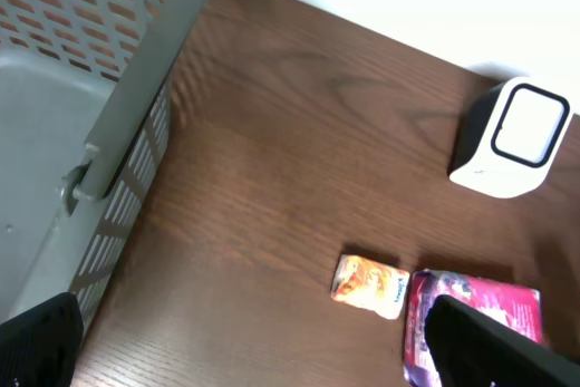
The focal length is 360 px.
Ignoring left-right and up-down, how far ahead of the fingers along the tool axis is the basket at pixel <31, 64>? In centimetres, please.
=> 34.5 centimeters.
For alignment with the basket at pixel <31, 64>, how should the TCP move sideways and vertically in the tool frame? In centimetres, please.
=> Left: 24.3 centimeters, up: 1.9 centimeters.
